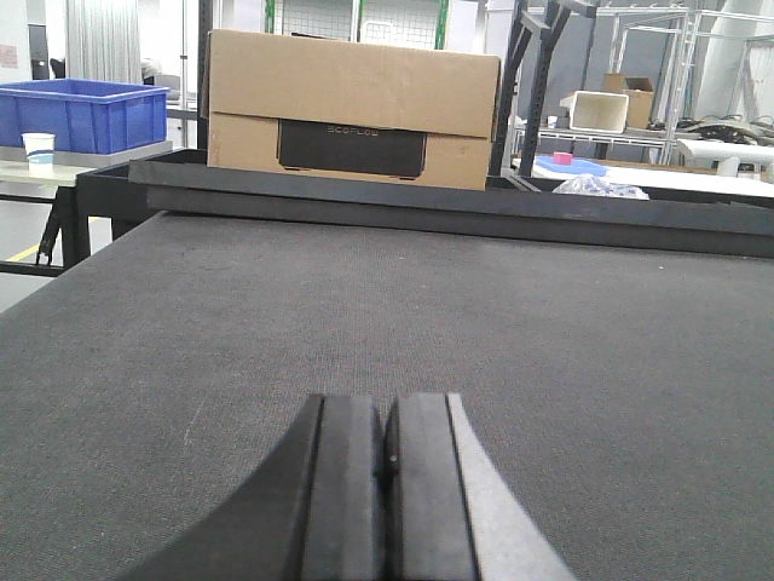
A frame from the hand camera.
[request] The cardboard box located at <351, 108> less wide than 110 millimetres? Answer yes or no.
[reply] no
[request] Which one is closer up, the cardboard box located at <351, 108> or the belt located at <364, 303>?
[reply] the belt
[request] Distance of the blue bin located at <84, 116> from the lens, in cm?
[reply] ~148.1 centimetres
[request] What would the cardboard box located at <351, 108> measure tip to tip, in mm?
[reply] ~456 millimetres
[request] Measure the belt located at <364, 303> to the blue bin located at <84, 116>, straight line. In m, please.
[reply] ~1.157 metres
